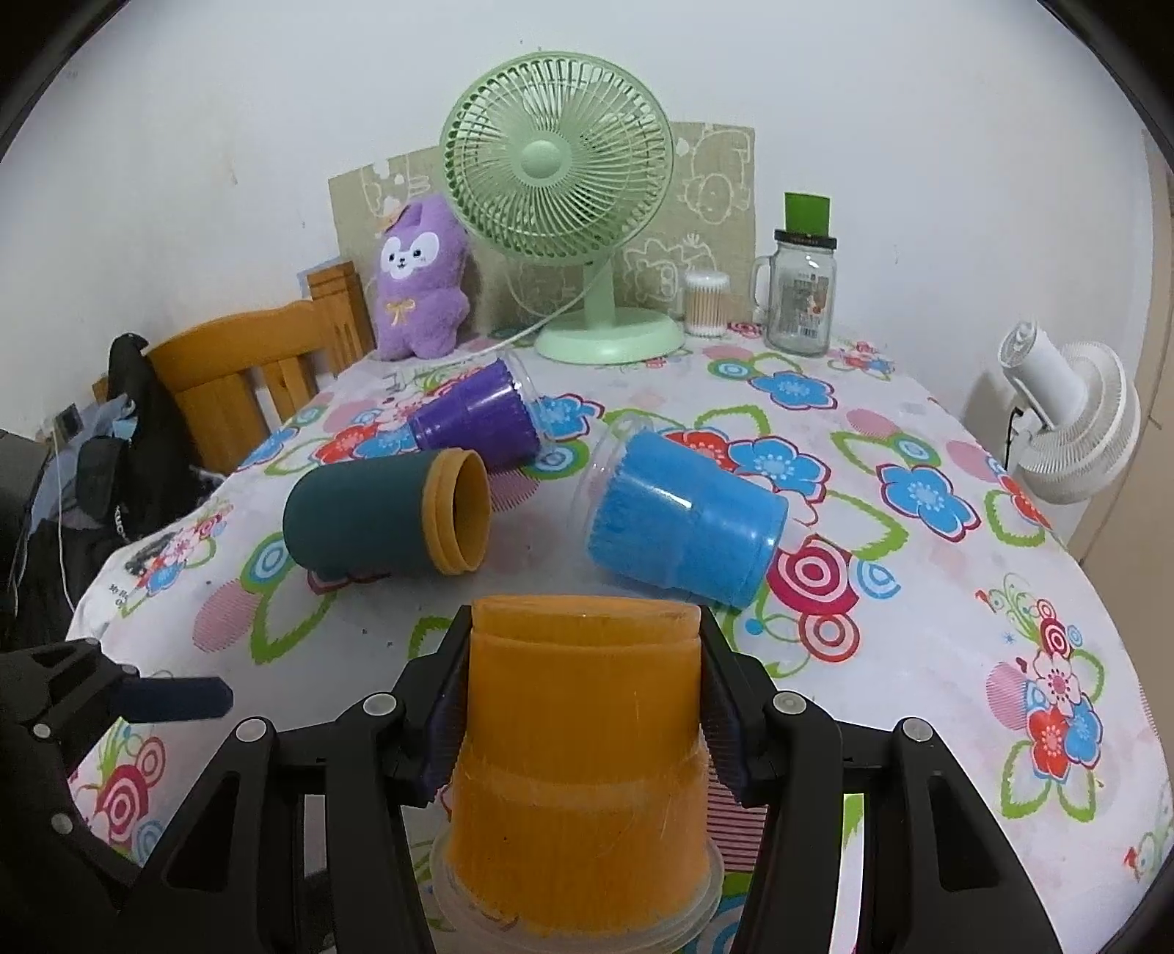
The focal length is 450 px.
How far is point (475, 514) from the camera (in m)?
0.248
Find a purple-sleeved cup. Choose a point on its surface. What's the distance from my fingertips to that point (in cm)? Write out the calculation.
Where the fingertips would meet: pixel (586, 626), depth ≈ 12.9 cm
Purple-sleeved cup: pixel (491, 415), depth ≈ 26.6 cm
Forward = object depth − fingertip depth = 26.6 − 12.9 = 13.7 cm
Right of the fingertips ≈ -5.7 cm
Down from the fingertips ≈ -8.8 cm
Straight-line distance = √(forward² + right² + down²) = √(13.7² + (-5.7)² + (-8.8)²) = 17.3 cm
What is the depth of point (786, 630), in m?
0.181
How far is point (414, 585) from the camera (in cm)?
22.3
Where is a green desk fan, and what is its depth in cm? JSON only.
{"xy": [556, 147], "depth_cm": 28.7}
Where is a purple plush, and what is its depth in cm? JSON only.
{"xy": [422, 310], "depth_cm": 49.3}
